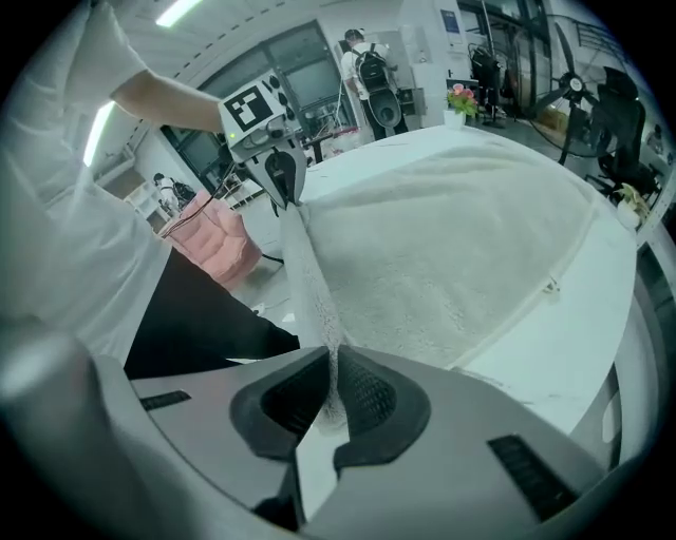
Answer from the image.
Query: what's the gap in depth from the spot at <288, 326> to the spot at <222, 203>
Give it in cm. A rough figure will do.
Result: My estimate is 17 centimeters.
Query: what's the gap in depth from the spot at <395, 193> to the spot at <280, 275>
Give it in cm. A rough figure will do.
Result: My estimate is 106 centimeters.
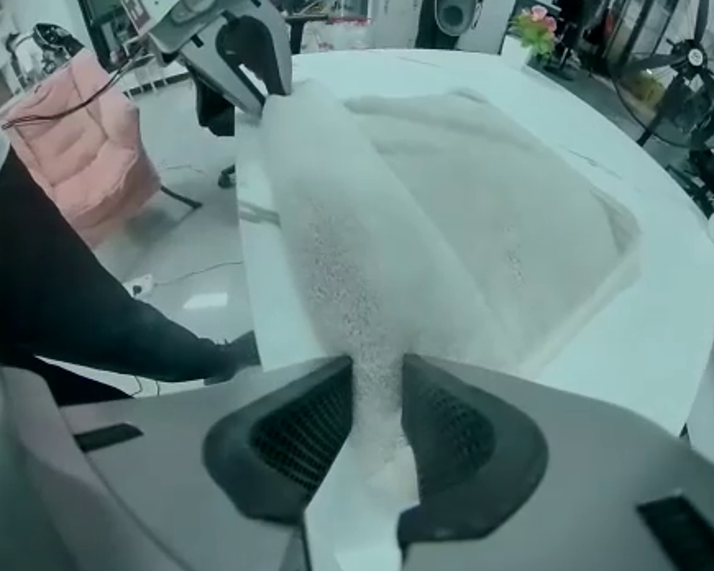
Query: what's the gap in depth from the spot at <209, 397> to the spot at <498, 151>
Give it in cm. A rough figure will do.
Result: My estimate is 14 centimeters.
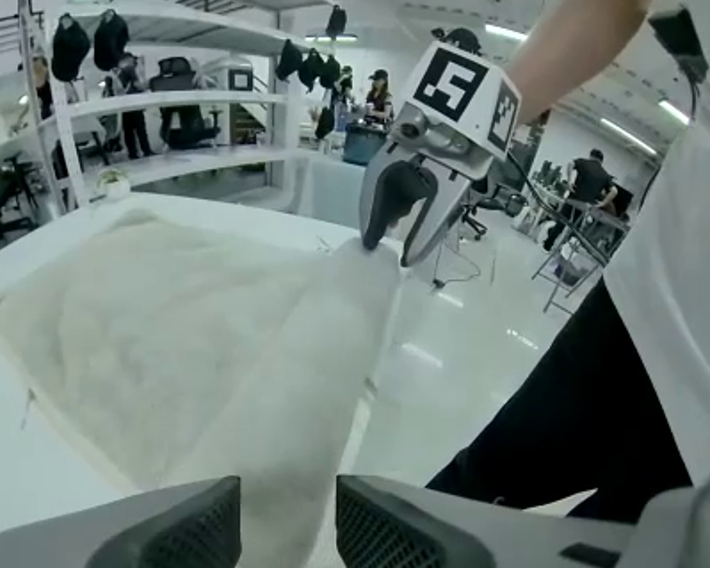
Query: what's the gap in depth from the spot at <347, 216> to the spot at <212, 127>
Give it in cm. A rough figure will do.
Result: My estimate is 64 centimeters.
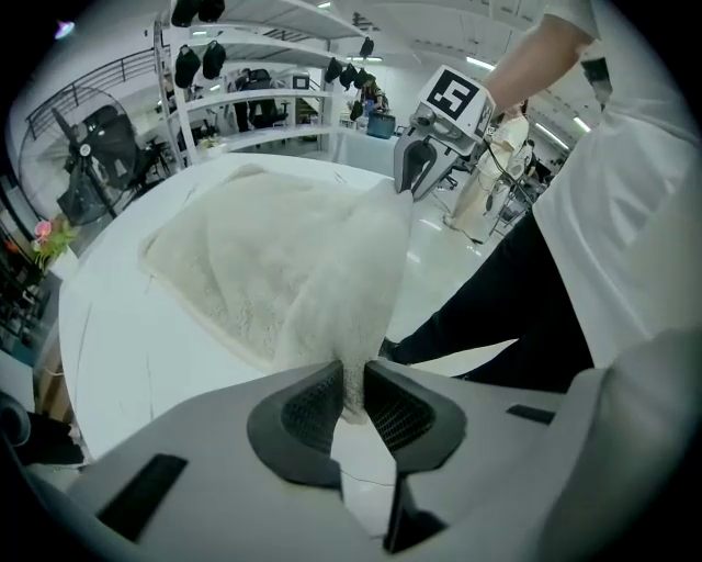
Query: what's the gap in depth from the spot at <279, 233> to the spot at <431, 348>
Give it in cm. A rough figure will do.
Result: My estimate is 35 centimeters.
